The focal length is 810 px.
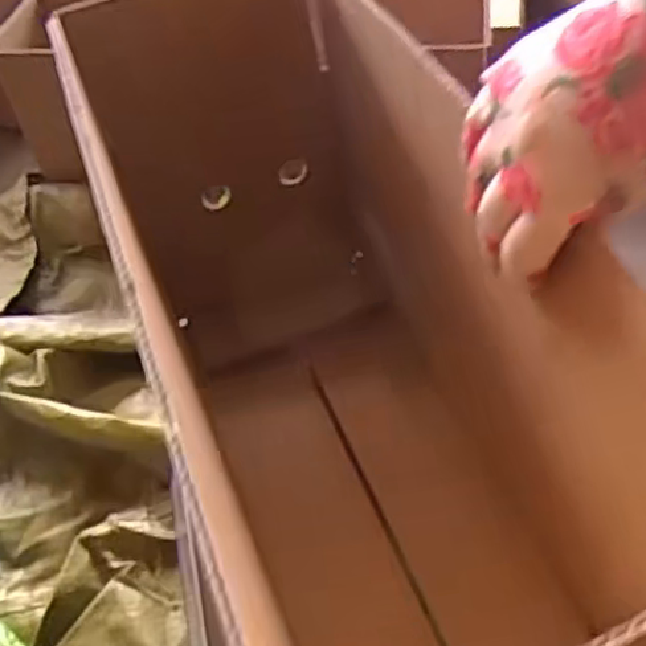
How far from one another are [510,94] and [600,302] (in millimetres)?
92

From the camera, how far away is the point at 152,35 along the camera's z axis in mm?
581

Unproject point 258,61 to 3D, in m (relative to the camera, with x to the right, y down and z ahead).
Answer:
(-0.043, -0.184, 0.617)

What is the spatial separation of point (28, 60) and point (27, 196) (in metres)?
0.160

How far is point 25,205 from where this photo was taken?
1005 mm

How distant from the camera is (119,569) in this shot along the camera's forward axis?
2.208 feet

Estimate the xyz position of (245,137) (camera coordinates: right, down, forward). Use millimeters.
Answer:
(-55, -138, 648)

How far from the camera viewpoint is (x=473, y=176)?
1.231 feet

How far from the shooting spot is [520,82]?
332 millimetres

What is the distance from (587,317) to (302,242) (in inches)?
15.97

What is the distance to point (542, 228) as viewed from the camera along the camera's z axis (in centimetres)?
33.5

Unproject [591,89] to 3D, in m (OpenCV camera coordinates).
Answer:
(0.103, -0.088, 0.312)

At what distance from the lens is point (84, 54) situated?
57.5 cm

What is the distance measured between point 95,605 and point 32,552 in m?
0.094

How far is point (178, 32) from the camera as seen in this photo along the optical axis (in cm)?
58.5

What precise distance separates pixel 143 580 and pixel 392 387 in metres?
0.260

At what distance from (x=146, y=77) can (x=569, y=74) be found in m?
0.361

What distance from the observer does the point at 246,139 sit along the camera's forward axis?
0.650 meters
